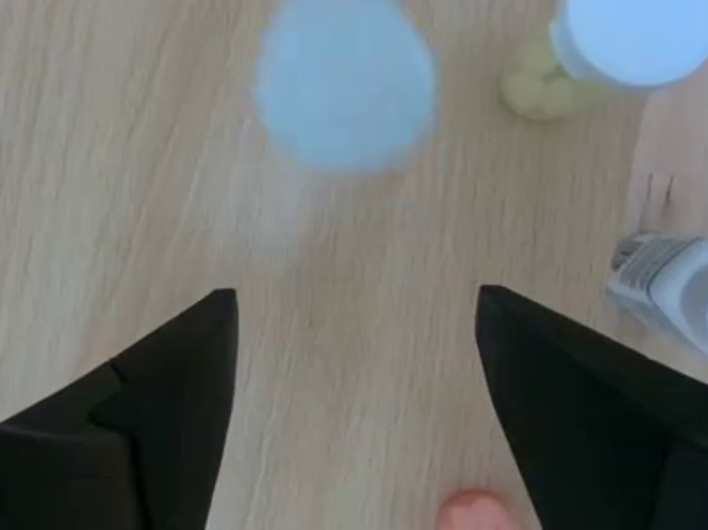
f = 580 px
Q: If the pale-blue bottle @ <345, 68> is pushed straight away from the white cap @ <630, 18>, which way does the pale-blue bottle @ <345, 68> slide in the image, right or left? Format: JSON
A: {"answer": "left"}
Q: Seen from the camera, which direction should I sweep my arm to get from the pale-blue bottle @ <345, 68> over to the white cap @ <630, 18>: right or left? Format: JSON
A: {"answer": "right"}
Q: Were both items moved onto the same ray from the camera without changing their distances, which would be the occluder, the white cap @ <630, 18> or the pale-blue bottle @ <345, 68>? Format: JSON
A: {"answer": "the white cap"}
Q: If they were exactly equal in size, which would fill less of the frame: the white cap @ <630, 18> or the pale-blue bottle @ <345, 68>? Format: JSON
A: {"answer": "the pale-blue bottle"}
